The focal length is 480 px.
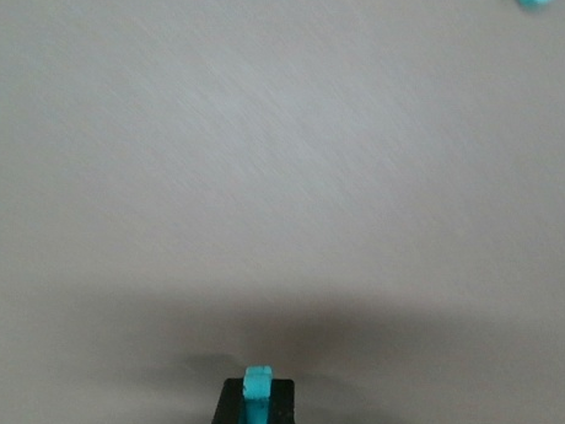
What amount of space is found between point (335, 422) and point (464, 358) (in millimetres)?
52

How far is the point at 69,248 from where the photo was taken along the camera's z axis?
169mm

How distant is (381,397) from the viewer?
167 millimetres

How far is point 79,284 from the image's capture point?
0.169m

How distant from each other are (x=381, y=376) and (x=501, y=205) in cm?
7.4

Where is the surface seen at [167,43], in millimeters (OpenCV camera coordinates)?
(-40, -59, 169)

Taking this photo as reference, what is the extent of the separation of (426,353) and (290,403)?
0.056 metres

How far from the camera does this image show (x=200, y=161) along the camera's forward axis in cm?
16.9

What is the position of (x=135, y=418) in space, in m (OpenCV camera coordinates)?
(-0.053, 0.074, 0.168)

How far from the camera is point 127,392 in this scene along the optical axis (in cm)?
16.8

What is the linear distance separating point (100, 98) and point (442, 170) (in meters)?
0.124

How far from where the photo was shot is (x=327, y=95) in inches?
6.65

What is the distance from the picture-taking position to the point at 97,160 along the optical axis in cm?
16.9

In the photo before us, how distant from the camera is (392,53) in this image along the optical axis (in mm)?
169

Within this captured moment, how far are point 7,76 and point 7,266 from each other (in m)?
0.067

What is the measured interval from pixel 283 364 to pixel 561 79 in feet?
0.465

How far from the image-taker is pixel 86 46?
0.557 ft

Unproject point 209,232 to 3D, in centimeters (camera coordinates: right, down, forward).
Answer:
(-2.6, 0.8, 16.9)
